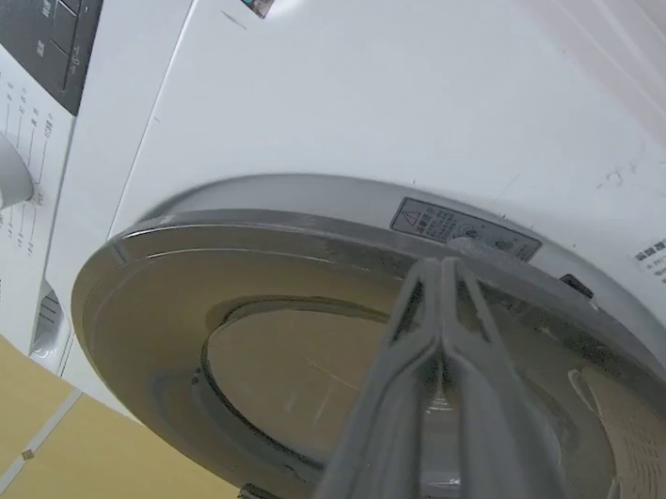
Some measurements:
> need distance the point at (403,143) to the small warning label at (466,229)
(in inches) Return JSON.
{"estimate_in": 2.1}
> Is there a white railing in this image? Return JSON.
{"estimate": false}
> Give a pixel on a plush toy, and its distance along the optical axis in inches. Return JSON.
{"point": null, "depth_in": null}
